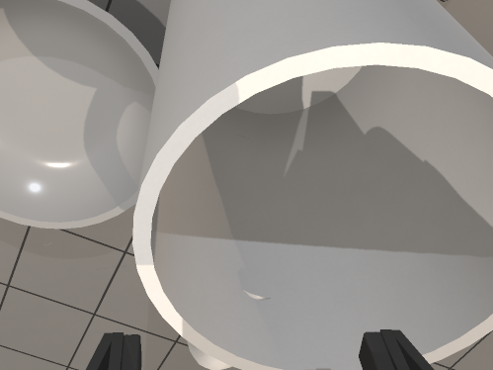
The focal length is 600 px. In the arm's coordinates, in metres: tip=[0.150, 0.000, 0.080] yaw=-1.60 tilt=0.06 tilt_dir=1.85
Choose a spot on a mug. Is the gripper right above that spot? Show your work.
Mug: at (339, 176)
Spot straight below the gripper: (228, 29)
Gap right in the image: about 0.030 m
Gap up in the image: about -0.025 m
Image right, in the arm's axes = (cos(yaw), sin(yaw)) = (cos(-1.60), sin(-1.60)) = (-0.029, -1.000)
Image up, in the arm's axes = (-sin(yaw), cos(yaw)) = (1.000, -0.029)
Move = gap right * image right + gap up * image up = 0.030 * (-0.029, -1.000) + (-0.025) * (1.000, -0.029) = (-0.026, -0.029) m
Goal = tip + move = (0.150, 0.000) + (-0.026, -0.029) = (0.124, -0.029) m
Distance to move = sqrt((-0.026)^2 + (-0.029)^2) = 0.039 m
Lined up (within 0.02 m)? 0.039 >= 0.02, so no
